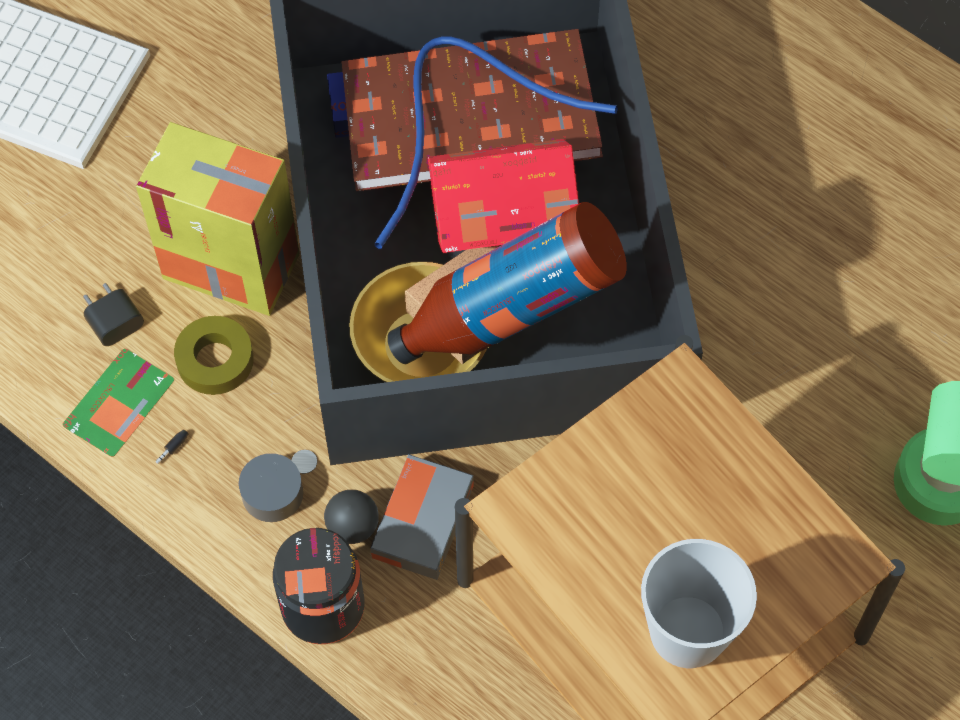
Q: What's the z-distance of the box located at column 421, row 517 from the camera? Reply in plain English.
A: 1.68 meters or so.
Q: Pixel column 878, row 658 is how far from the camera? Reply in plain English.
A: Its depth is about 1.65 meters.
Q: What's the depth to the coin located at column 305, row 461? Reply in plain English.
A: About 1.72 meters from the camera.
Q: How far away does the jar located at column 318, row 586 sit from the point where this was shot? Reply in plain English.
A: The camera is 1.58 meters from the jar located at column 318, row 586.
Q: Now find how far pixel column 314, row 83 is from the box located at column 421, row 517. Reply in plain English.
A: That's roughly 0.44 meters.
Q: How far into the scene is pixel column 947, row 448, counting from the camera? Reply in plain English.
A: Pixel column 947, row 448 sits about 1.59 meters away.
